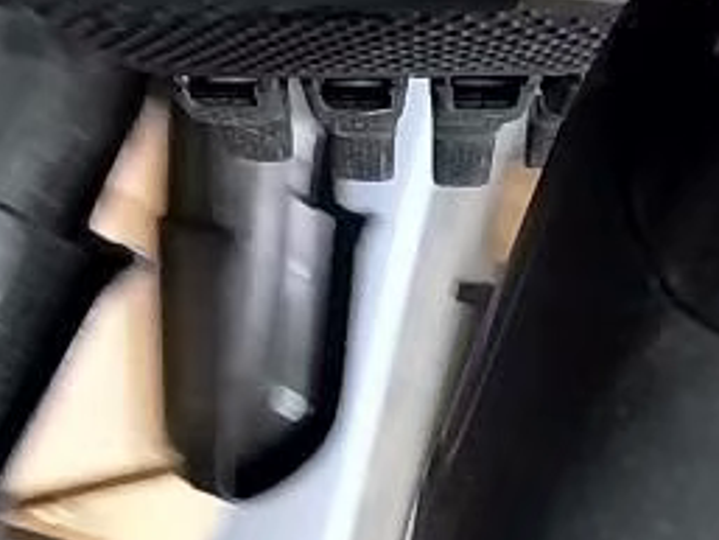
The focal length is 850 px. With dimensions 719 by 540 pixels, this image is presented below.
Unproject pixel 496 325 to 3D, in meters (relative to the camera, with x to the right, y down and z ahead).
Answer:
(0.012, 0.005, 0.073)

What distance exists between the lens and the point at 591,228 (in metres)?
0.063

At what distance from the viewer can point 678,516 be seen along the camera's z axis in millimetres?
65

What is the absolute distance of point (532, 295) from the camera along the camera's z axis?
0.068m

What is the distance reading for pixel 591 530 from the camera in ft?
0.221

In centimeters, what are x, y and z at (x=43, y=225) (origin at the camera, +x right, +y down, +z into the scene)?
(-11.4, -1.6, 32.2)

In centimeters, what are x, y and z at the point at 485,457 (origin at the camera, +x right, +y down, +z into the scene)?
(1.1, 1.6, 7.3)

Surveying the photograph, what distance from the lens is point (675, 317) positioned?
59mm

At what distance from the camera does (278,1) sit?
0.064 m

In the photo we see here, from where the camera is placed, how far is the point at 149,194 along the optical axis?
409 mm

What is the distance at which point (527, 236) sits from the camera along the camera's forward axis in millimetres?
70

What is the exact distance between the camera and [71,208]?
0.331 metres
